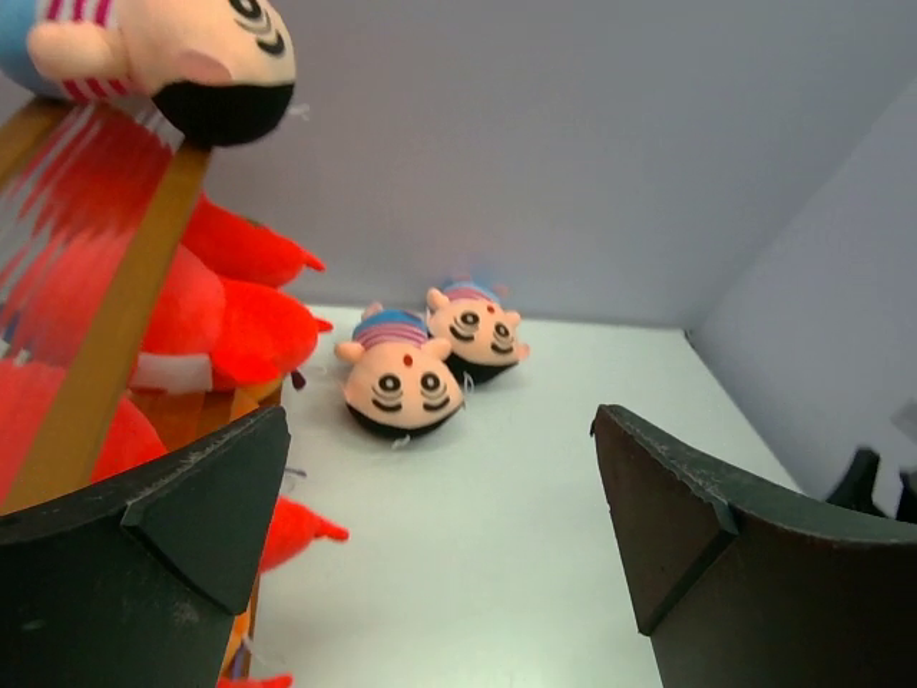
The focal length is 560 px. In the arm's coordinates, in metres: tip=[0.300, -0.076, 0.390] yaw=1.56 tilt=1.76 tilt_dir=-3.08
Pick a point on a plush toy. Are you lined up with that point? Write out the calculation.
Plush toy: pixel (403, 393)
Where the gripper would land if it went straight down: below the image
Offset right in the image ≈ 0.048 m
Offset up in the image ≈ 0.314 m
Image right, in the arm's axes = (cos(yaw), sin(yaw)) = (cos(1.56), sin(1.56)) = (0.011, 1.000)
Image up, in the arm's axes = (-sin(yaw), cos(yaw)) = (-1.000, 0.011)
Move = offset right · image right + offset up · image up = 0.048 · (0.011, 1.000) + 0.314 · (-1.000, 0.011) = (-0.313, 0.051) m
Target = tip + move = (0.300, -0.076) + (-0.313, 0.051) = (-0.013, -0.025) m
Length of the move = √((-0.313)² + 0.051²) = 0.317 m
Lined up (within 0.02 m)? 0.317 ≥ 0.02, so no
